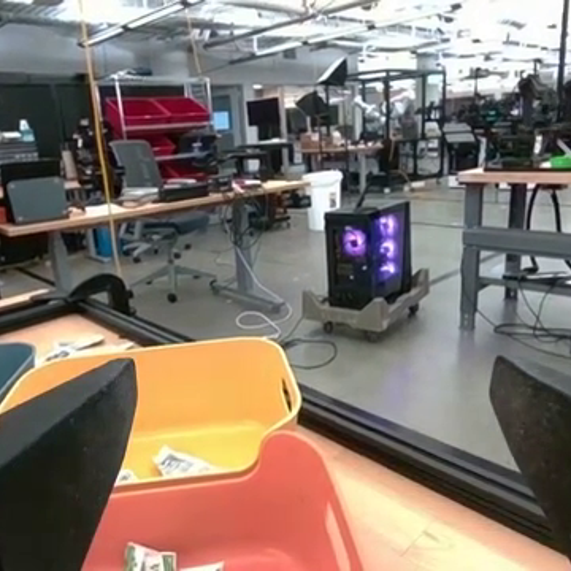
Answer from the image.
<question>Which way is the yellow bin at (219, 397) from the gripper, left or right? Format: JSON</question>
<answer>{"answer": "left"}</answer>
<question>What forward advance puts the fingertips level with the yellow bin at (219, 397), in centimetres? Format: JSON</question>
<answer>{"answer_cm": 29.0}</answer>
